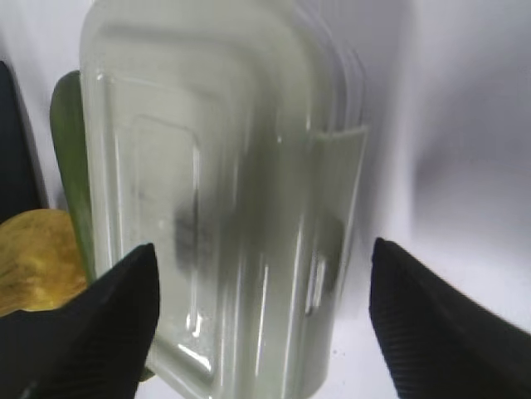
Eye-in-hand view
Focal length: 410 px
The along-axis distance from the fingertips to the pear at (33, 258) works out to four inches.
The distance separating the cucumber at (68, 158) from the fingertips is five inches.
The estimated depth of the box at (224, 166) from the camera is four inches.
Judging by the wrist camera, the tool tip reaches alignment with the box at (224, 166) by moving up.
